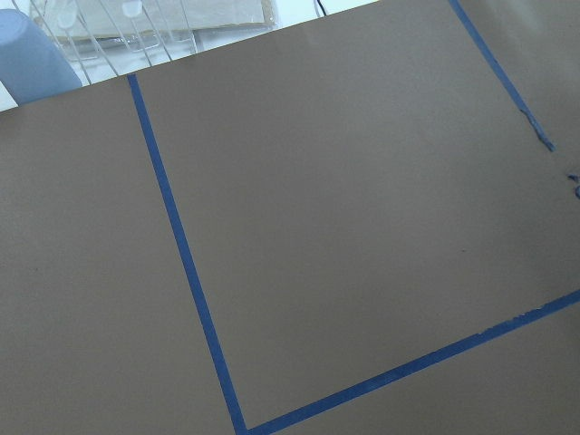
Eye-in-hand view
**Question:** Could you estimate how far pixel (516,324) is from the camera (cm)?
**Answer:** ~39.8 cm.

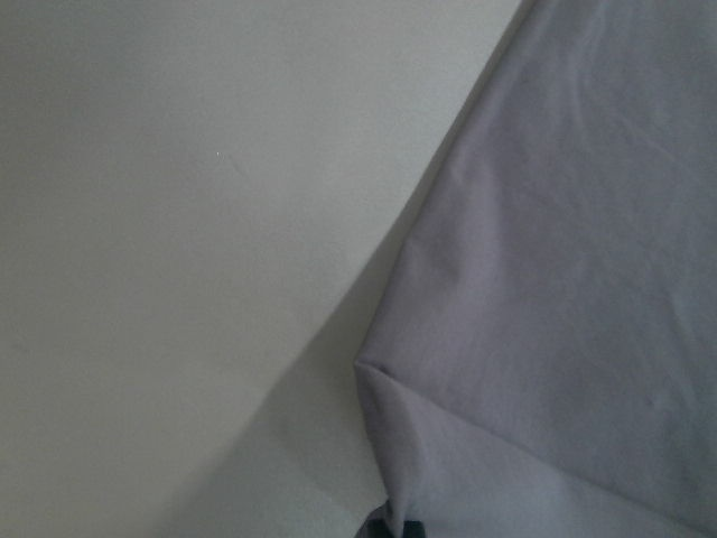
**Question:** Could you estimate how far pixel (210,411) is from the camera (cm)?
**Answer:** ~21.8 cm.

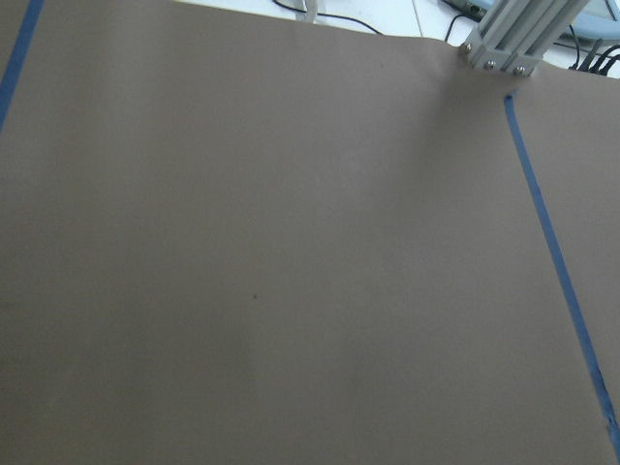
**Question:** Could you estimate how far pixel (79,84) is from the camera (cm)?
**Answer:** ~31.1 cm.

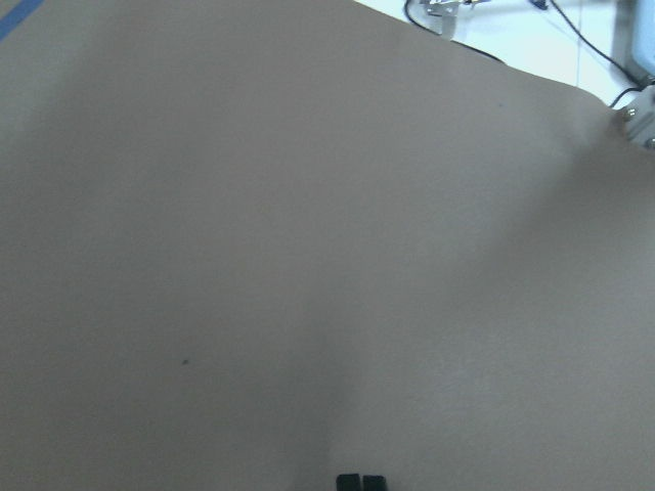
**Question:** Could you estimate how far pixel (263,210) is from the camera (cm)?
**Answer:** ~23.7 cm.

